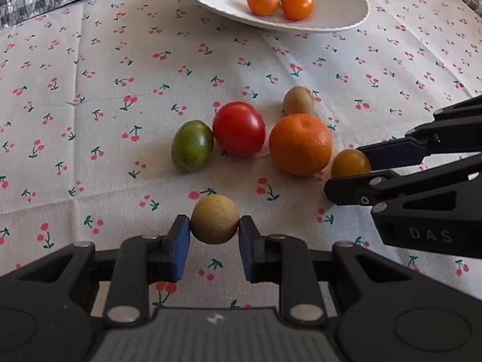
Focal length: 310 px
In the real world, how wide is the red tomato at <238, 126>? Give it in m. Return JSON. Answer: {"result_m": 0.036}
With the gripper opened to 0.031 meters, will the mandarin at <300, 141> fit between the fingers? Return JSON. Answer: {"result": false}
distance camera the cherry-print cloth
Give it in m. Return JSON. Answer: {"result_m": 0.229}
